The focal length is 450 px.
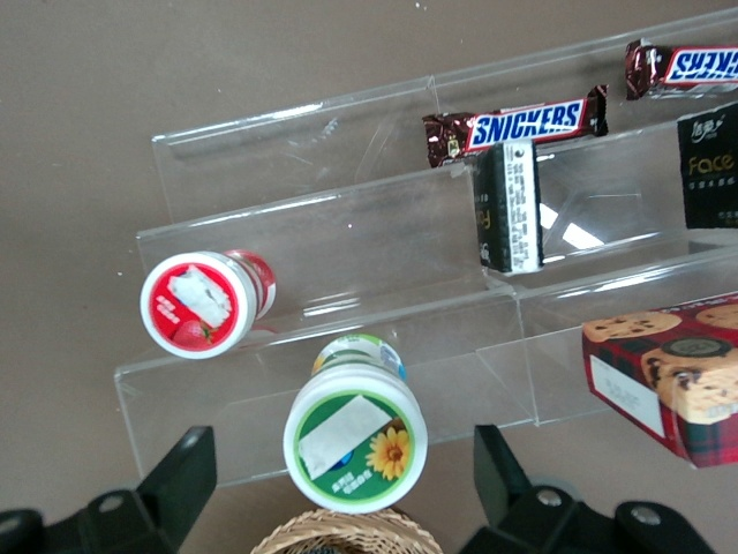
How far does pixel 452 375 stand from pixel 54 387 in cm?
36.7

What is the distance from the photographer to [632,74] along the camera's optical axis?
34.9cm

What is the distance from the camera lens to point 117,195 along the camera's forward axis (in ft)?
1.267

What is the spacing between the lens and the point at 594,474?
1.358 ft

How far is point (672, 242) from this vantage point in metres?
0.323

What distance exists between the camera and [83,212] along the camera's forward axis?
0.387 metres

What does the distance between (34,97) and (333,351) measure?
0.364 m

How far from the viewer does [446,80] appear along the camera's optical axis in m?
0.382

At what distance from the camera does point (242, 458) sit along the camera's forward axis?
0.855 feet

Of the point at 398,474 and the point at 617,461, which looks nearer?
the point at 398,474

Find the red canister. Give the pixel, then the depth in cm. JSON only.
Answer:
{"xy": [196, 304], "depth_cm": 22.2}

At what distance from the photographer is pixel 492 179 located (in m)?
0.253

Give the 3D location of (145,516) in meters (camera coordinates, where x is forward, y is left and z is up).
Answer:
(0.094, 0.049, -0.051)

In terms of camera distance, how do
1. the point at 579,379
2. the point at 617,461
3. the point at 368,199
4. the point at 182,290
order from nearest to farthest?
the point at 182,290, the point at 579,379, the point at 368,199, the point at 617,461

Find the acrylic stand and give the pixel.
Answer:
(346, 248)

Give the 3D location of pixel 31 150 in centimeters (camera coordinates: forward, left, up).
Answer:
(38.2, 29.7, 11.0)

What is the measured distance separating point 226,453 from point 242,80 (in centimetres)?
29.9

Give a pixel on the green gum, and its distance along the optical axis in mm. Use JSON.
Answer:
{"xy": [354, 436], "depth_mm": 167}

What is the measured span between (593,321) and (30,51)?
0.485 meters

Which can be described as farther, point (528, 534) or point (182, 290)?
point (182, 290)
